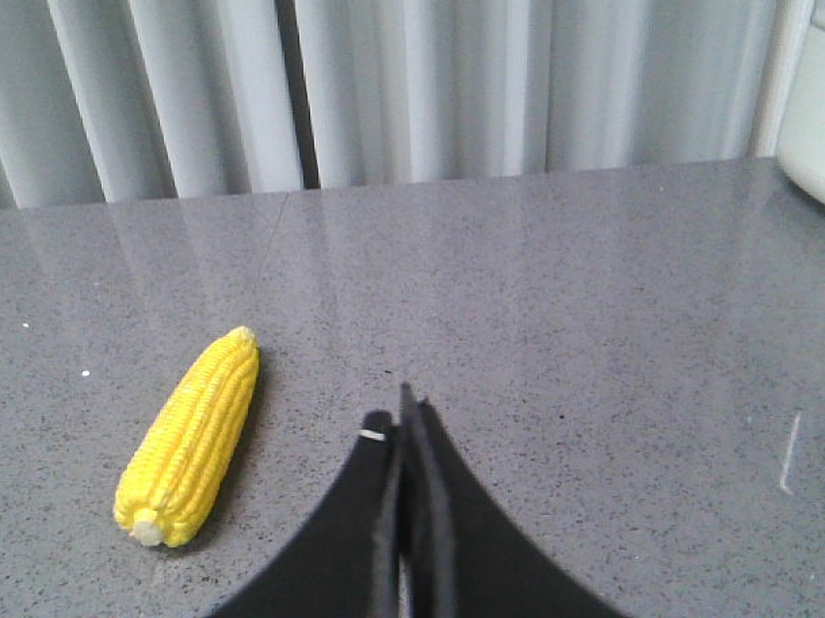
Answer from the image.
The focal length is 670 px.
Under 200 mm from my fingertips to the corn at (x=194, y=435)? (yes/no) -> No.
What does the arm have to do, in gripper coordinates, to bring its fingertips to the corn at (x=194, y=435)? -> 116 mm to the left, 146 mm down, 225 mm forward.
